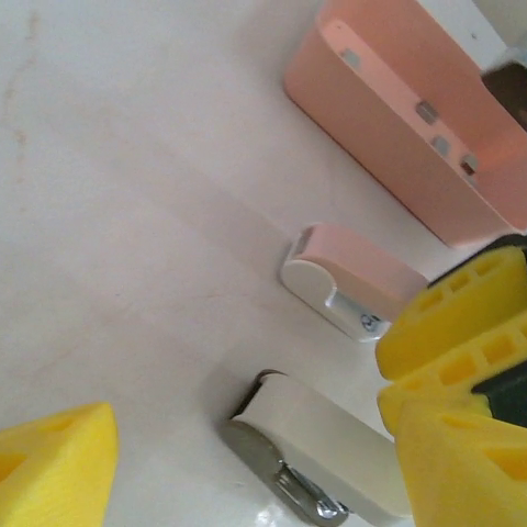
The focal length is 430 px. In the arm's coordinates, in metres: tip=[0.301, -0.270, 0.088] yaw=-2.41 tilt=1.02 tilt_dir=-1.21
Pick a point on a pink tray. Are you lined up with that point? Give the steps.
Pink tray: at (374, 57)
Where the gripper would land, going straight down: (152, 446)
Gap right in the image ≈ 0.144 m
Gap up in the image ≈ 0.278 m
Image right, in the arm's axes = (cos(yaw), sin(yaw)) = (cos(-2.41), sin(-2.41)) = (-0.744, -0.668)
Image up, in the arm's axes = (-sin(yaw), cos(yaw)) = (0.668, -0.744)
Move = gap right × image right + gap up × image up = 0.144 × (-0.744, -0.668) + 0.278 × (0.668, -0.744) = (0.079, -0.303) m
Goal = tip + move = (0.301, -0.270) + (0.079, -0.303) = (0.380, -0.573) m
Length of the move = √(0.079² + (-0.303)²) = 0.313 m
Lined up (within 0.02 m)? 0.313 ≥ 0.02, so no
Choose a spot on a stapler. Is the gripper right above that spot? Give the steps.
Stapler: at (350, 280)
Where the gripper would land, going straight down: (152, 446)
Gap right in the image ≈ 0.071 m
Gap up in the image ≈ 0.066 m
Image right, in the arm's axes = (cos(yaw), sin(yaw)) = (cos(-2.41), sin(-2.41)) = (-0.744, -0.668)
Image up, in the arm's axes = (-sin(yaw), cos(yaw)) = (0.668, -0.744)
Move = gap right × image right + gap up × image up = 0.071 × (-0.744, -0.668) + 0.066 × (0.668, -0.744) = (-0.009, -0.097) m
Goal = tip + move = (0.301, -0.270) + (-0.009, -0.097) = (0.292, -0.367) m
Length of the move = √((-0.009)² + (-0.097)²) = 0.097 m
Lined up (within 0.02 m)? 0.097 ≥ 0.02, so no
